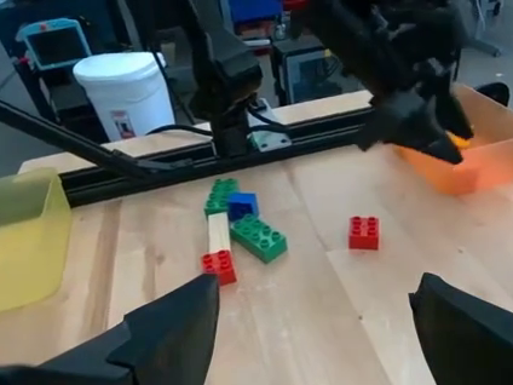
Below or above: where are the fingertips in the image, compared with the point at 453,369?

above

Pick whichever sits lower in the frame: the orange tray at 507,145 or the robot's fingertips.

the robot's fingertips

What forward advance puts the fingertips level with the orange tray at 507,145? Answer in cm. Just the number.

35.8

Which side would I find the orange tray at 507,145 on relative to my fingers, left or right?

right

